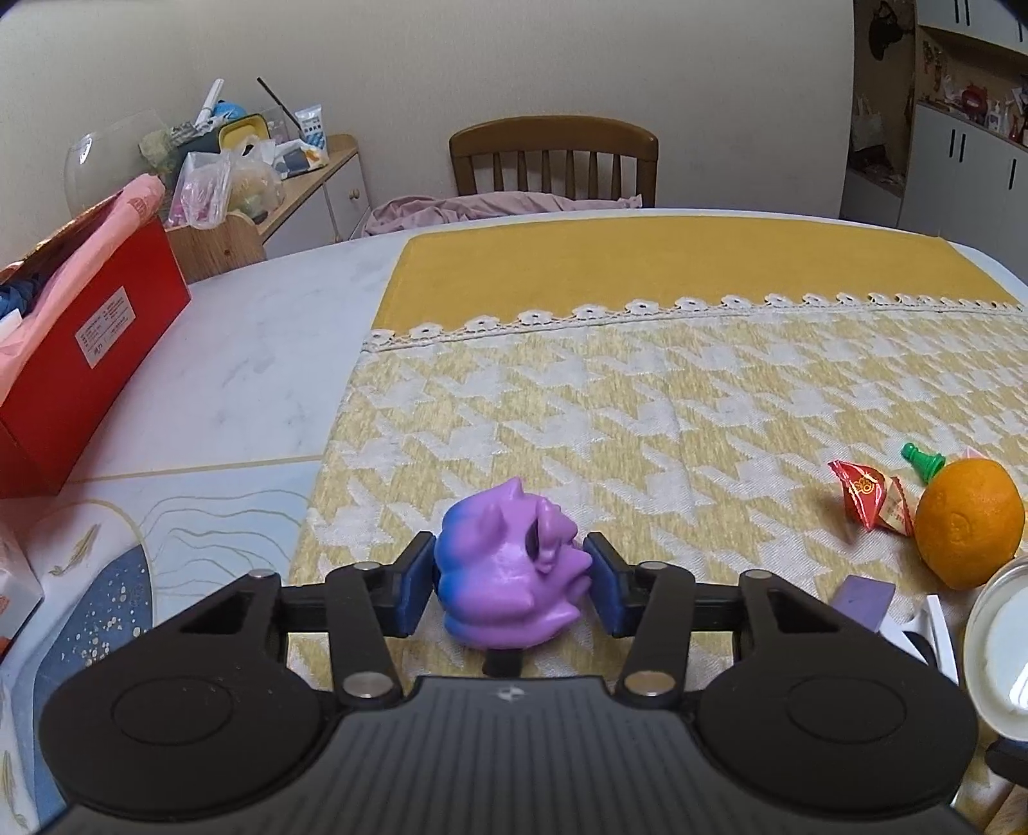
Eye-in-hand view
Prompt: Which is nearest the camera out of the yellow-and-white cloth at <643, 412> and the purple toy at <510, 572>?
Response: The purple toy is closest.

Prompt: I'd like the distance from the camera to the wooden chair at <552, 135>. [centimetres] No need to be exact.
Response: Its depth is about 86 centimetres.

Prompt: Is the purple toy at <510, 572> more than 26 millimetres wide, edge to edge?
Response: Yes

